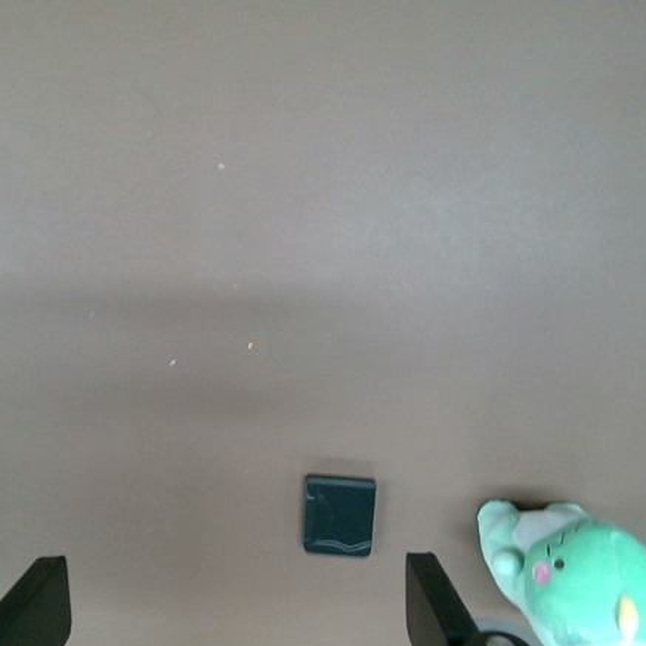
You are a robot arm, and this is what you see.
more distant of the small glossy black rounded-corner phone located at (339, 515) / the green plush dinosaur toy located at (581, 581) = The small glossy black rounded-corner phone
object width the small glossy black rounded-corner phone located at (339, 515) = 7.5 cm
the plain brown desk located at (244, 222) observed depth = 56.6 cm
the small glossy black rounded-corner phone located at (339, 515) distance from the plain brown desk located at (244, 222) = 31.4 cm
